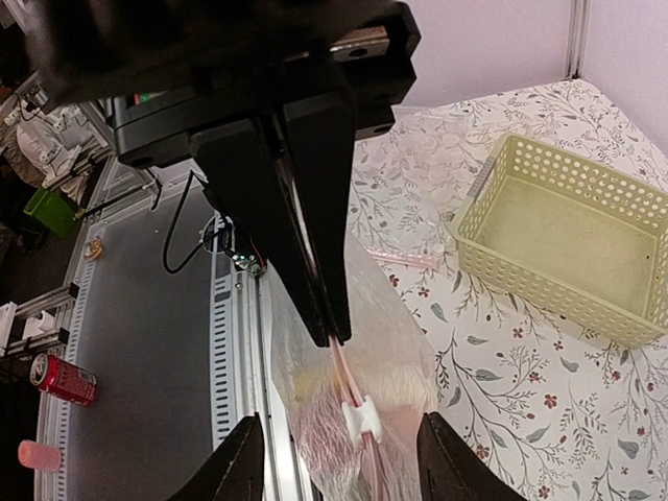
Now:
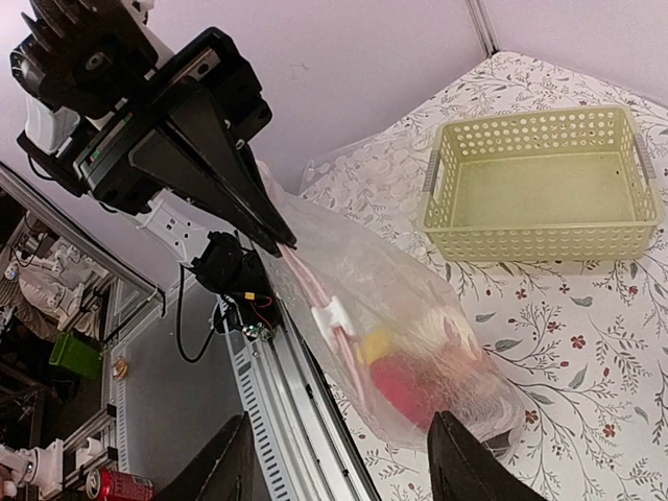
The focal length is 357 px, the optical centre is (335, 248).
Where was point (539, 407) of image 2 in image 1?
[493, 446]
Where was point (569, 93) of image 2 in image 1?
[633, 155]
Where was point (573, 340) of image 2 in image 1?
[546, 398]
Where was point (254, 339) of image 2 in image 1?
[241, 270]
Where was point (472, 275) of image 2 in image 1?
[479, 293]
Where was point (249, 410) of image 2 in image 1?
[215, 342]
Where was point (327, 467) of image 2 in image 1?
[276, 424]
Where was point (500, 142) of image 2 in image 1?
[554, 175]
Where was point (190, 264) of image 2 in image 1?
[204, 179]
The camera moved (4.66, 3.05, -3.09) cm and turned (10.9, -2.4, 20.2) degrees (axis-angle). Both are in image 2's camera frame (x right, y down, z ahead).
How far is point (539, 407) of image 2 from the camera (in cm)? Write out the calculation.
In image 1: (493, 446)
Lens distortion: too large to triangulate
Depth by eye ≈ 30.2 cm
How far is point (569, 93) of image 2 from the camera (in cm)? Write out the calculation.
In image 1: (633, 155)
Lens distortion: too large to triangulate
Depth by eye ≈ 51.9 cm
